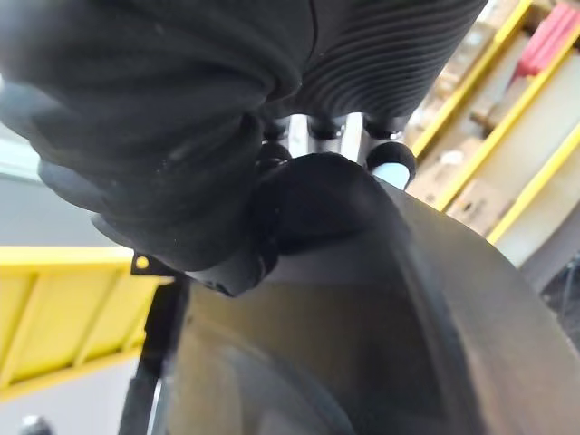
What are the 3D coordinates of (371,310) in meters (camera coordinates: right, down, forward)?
(0.026, 0.024, 0.080)

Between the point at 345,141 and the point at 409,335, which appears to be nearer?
the point at 409,335

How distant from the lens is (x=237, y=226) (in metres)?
0.072

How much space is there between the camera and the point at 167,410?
0.338 feet

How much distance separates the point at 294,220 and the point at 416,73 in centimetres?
5.2

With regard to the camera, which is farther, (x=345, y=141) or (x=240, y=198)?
(x=345, y=141)

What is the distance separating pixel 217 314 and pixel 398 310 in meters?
0.062

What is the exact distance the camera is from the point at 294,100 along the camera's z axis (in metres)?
0.083

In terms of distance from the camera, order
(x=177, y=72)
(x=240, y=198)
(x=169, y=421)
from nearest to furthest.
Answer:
(x=177, y=72), (x=240, y=198), (x=169, y=421)

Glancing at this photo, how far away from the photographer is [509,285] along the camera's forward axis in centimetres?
8.8

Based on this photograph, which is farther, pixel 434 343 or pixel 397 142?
pixel 397 142

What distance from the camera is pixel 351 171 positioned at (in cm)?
9.0

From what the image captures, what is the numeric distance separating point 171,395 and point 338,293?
7.4cm

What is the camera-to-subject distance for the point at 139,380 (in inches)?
4.29

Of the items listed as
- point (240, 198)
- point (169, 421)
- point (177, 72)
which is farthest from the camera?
point (169, 421)

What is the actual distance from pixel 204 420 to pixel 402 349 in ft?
0.229

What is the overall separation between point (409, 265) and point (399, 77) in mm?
51

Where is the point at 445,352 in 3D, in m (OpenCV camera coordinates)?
(0.041, 0.031, 0.069)

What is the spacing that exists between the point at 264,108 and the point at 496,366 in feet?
0.313

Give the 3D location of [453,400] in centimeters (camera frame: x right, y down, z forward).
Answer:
(4.1, 4.1, 6.6)

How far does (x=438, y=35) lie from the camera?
0.204 feet

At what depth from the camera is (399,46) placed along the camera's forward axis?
0.206 feet

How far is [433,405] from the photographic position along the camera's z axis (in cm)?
6.7
